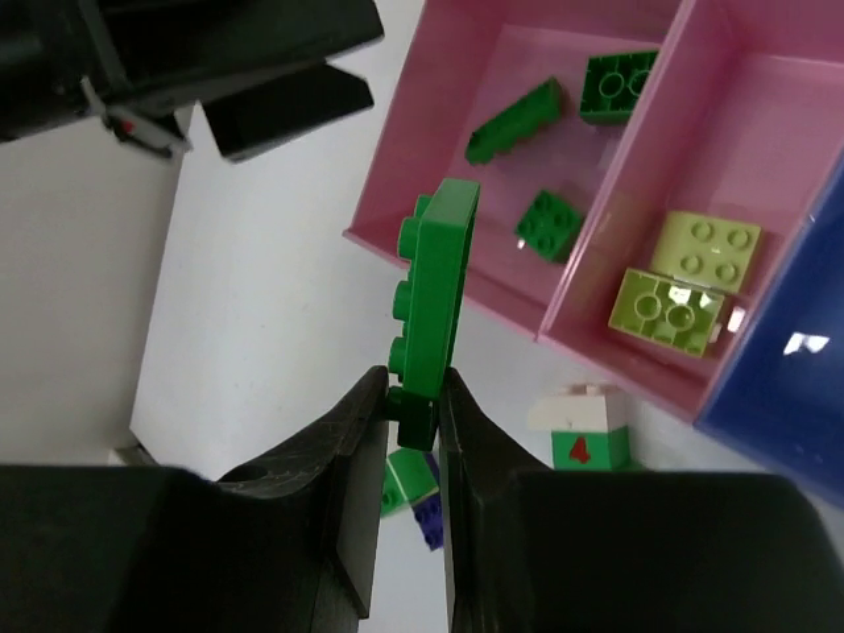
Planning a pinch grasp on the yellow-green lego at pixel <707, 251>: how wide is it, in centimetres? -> I'd estimate 4.2 centimetres.
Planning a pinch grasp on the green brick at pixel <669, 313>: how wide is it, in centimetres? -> I'd estimate 3.1 centimetres.
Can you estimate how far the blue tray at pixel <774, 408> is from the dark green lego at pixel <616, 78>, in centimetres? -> It's about 18.4 centimetres.
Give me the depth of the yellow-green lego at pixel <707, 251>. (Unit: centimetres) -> Maybe 24.3 centimetres.
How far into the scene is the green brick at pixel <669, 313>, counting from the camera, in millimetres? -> The green brick at pixel <669, 313> sits about 252 millimetres away.
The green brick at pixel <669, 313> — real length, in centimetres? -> That's around 4.6 centimetres.
